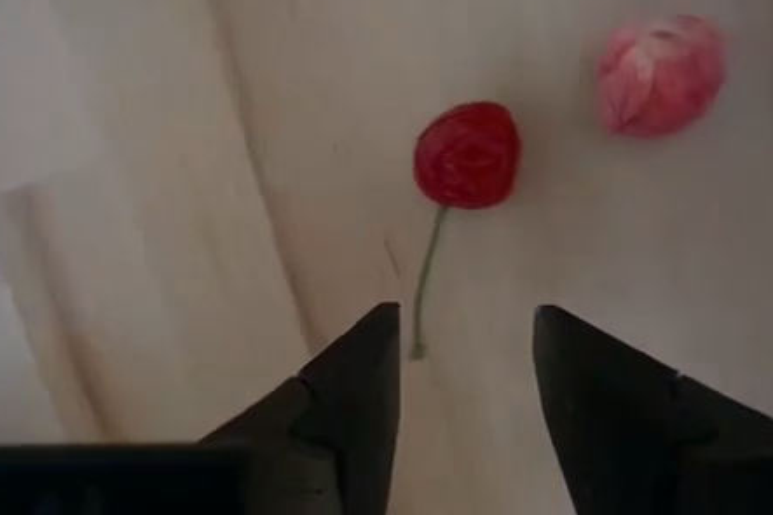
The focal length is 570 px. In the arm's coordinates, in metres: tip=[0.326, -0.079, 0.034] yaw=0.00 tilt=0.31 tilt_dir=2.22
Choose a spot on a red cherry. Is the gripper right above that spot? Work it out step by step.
Red cherry: at (466, 156)
Spot straight below the gripper: (484, 292)
Error right in the picture ≈ -0.002 m
Error up in the picture ≈ 0.035 m
Picture right, in the arm's axes = (cos(yaw), sin(yaw)) = (cos(0.00), sin(0.00)) = (1.000, 0.000)
Picture up, in the arm's axes = (-sin(yaw), cos(yaw)) = (0.000, 1.000)
Move = error right × picture right + error up × picture up = -0.002 × (1.000, 0.000) + 0.035 × (0.000, 1.000) = (-0.002, 0.035) m
Goal = tip + move = (0.326, -0.079) + (-0.002, 0.035) = (0.324, -0.044) m
Length of the move = √((-0.002)² + 0.035²) = 0.035 m
Lined up (within 0.02 m)? 0.035 ≥ 0.02, so no
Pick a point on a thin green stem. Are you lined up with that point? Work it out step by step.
Thin green stem: at (421, 280)
Spot straight below the gripper: (484, 292)
Error right in the picture ≈ -0.016 m
Error up in the picture ≈ 0.003 m
Picture right, in the arm's axes = (cos(yaw), sin(yaw)) = (cos(0.00), sin(0.00)) = (1.000, 0.000)
Picture up, in the arm's axes = (-sin(yaw), cos(yaw)) = (0.000, 1.000)
Move = error right × picture right + error up × picture up = -0.016 × (1.000, 0.000) + 0.003 × (0.000, 1.000) = (-0.016, 0.003) m
Goal = tip + move = (0.326, -0.079) + (-0.016, 0.003) = (0.310, -0.076) m
Length of the move = √((-0.016)² + 0.003²) = 0.016 m
Lined up (within 0.02 m)? 0.016 < 0.02, so yes
